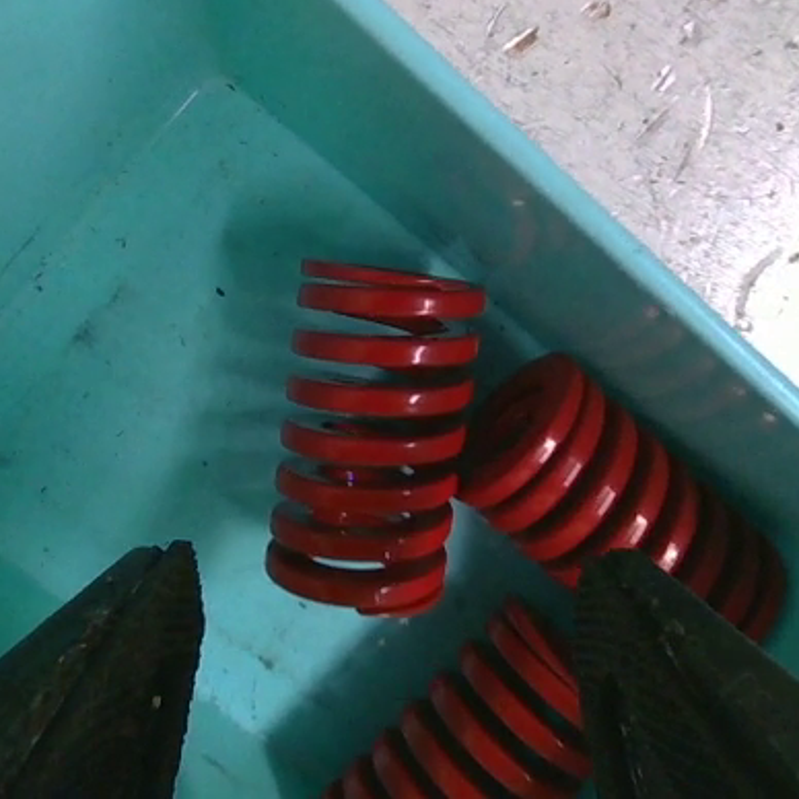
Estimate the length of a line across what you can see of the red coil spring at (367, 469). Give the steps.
Physical size ~ 5.0 cm
Edge pixels: (349, 603), (395, 273)
Apparent size = sqrt((395 - 349)**2 + (603 - 273)**2) = 333 px
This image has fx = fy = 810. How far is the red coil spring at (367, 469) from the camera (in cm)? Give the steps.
Depth = focal length * physical size / apparent size = 810 * 5.0 / 333 = 12.2 cm
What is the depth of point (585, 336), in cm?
11.2
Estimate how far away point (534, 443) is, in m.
0.12
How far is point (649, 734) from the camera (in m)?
0.08
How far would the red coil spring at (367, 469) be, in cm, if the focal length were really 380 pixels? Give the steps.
Depth = focal length * physical size / apparent size = 380 * 5.0 / 333 = 5.7 cm
